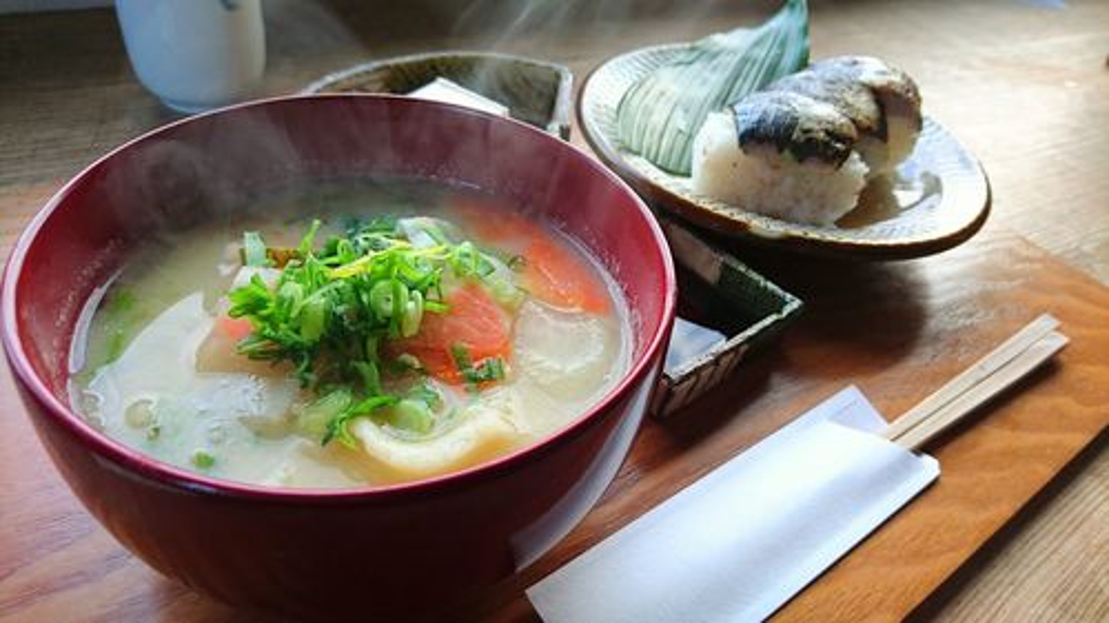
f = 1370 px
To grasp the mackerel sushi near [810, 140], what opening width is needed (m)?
0.048 m

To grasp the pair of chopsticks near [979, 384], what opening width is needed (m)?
0.010 m

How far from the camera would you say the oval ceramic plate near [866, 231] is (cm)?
42.5 cm

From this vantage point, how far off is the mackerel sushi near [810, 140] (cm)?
42.4 cm

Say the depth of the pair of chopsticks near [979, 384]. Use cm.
37.9 cm

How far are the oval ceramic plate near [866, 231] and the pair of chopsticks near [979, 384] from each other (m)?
0.068 m

